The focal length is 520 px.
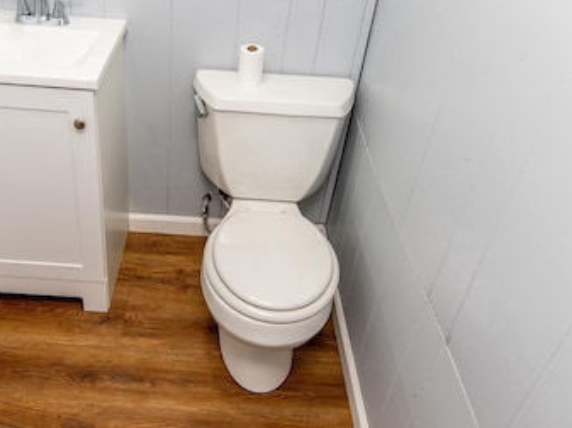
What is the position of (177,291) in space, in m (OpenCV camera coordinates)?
(-0.39, 0.27, 1.85)

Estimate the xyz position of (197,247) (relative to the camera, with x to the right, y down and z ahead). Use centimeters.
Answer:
(-35, 12, 203)

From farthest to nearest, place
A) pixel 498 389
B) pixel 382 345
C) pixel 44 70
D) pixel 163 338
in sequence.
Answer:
pixel 163 338, pixel 382 345, pixel 44 70, pixel 498 389

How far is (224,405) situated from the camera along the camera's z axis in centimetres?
156

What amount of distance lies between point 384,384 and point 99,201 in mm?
887

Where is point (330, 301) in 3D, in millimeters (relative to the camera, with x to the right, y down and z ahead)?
(104, 214, 1386)

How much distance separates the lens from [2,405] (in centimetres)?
144

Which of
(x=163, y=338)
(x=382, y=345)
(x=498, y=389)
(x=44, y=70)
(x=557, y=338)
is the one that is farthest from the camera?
(x=163, y=338)

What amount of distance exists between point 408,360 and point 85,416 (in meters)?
0.88

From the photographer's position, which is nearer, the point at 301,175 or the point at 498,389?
the point at 498,389

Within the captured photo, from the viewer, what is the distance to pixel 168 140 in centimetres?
177

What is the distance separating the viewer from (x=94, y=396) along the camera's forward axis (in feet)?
4.95

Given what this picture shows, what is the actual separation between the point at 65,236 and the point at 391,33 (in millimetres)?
1107

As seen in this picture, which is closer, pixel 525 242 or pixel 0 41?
pixel 525 242

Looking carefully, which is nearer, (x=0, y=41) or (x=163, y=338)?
(x=0, y=41)

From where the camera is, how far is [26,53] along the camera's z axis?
138cm

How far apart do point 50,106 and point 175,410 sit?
912 millimetres

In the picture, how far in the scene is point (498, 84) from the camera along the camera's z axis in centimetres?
88

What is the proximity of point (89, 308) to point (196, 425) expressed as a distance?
53 centimetres

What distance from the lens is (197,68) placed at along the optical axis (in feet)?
5.29

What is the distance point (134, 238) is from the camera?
6.59 ft

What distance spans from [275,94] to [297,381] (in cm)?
87

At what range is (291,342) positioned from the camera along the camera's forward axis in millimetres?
1364
